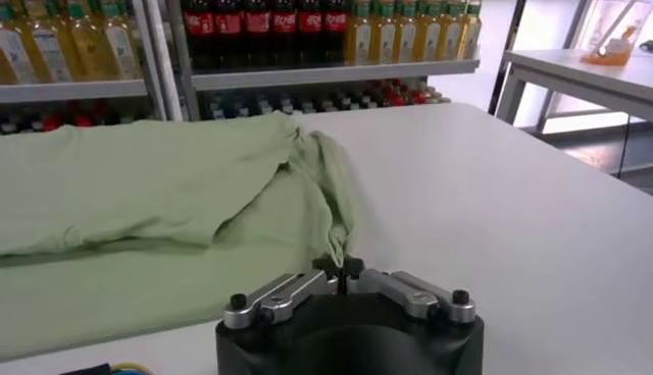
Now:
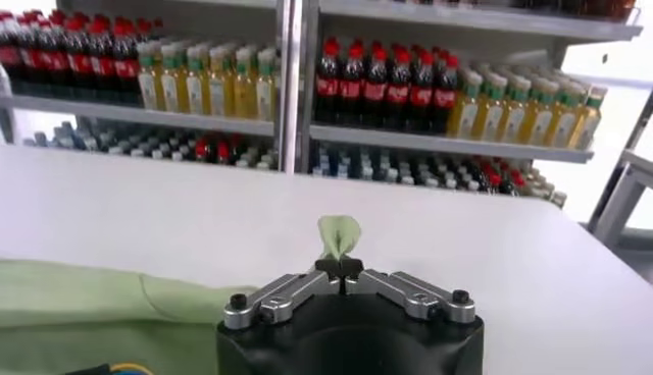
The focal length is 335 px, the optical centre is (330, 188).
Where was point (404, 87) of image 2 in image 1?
[290, 13]
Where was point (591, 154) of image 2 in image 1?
[477, 62]
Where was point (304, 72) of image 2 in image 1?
[167, 9]
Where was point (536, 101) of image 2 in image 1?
[423, 15]
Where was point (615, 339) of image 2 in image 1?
[568, 214]
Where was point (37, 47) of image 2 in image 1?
out of view
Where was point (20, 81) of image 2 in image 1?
out of view
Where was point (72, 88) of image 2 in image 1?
out of view
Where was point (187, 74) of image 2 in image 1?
out of view
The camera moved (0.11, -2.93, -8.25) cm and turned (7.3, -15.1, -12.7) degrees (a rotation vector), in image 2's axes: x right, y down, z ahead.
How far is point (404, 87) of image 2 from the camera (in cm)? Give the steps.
Same point in image 1: (290, 13)
Lens distortion: small
Corrected for the turn = (290, 13) rotated by (-7.3, 15.1, 12.7) degrees = (412, 67)
Shift in y = 67 − 87 = -20 px
Pixels from centre = 67 − 188 = -121 px
Depth = (focal length × move down − pixels from centre × move ahead) / shift = (335 × (-2.93) − (-121) × (-8.25)) / (-20) = (-981.55 − 998.25) / (-20) = -1979.8 / (-20) = 99.0 cm
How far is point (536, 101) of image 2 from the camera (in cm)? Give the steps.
Same point in image 1: (423, 15)
Lens distortion: small
Corrected for the turn = (423, 15) rotated by (-7.3, 15.1, 12.7) degrees = (555, 83)
Shift in x = 555 − 536 = 19 px
Pixels from centre = 555 − 330 = 225 px
Depth = (focal length × move right − pixels from centre × move ahead) / shift = (335 × 0.11 − 225 × (-8.25)) / 19 = (36.85 − (-1856.25)) / 19 = 1893.1 / 19 = 99.6 cm
